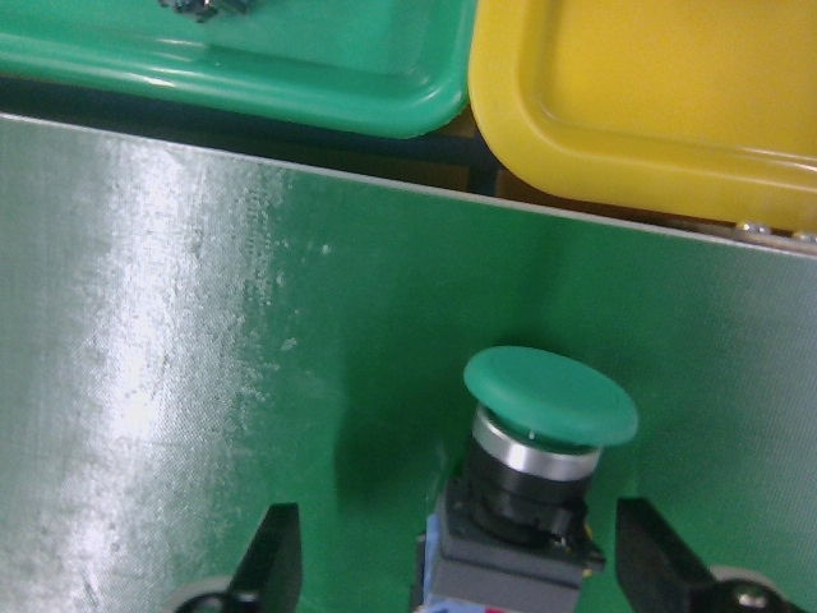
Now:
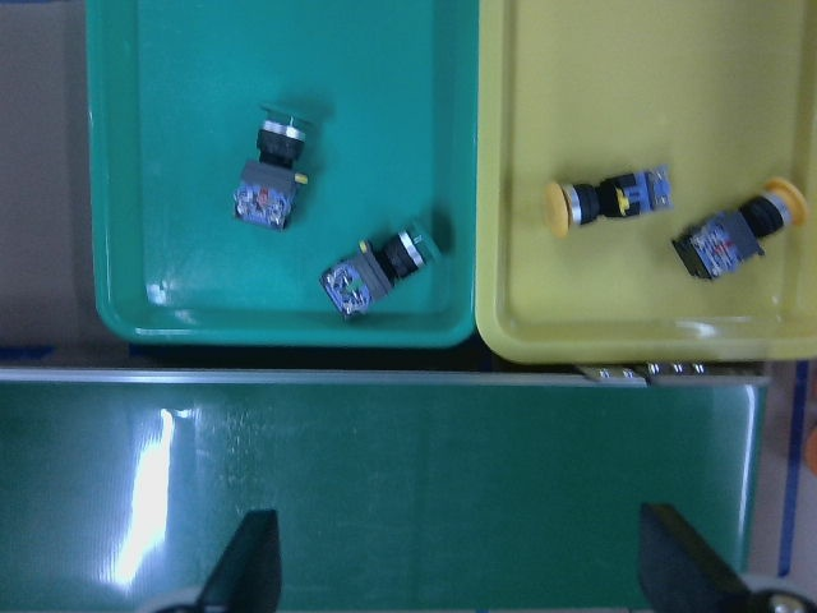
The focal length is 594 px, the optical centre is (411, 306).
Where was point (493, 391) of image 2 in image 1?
[476, 218]
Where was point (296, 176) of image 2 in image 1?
out of view
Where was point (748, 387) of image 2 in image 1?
out of view
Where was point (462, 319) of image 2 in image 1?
[440, 83]
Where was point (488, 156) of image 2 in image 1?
out of view
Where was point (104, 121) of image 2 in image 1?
out of view
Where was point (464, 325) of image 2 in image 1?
[442, 94]
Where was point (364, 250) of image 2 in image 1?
out of view
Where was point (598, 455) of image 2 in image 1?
[702, 417]
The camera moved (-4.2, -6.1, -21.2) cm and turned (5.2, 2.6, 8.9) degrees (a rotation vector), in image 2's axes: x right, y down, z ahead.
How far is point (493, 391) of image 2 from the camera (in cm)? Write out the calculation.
Same point in image 1: (476, 218)
Lens distortion: small
Corrected for the turn = (476, 218) rotated by (-5.2, -2.6, -8.9) degrees = (438, 266)
Parallax in y = 266 - 391 = -125 px
Pixels from centre = 266 - 306 = -40 px
Depth = (focal length × move down - pixels from centre × move ahead) / parallax = (594 × (-6.1) - (-40) × (-21.2)) / (-125) = (-3623.4 - 848) / (-125) = -4471.4 / (-125) = 35.8 cm
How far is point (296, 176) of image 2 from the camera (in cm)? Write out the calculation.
Same point in image 1: out of view, so can't triangulate
Estimated depth ≈ 37.4 cm
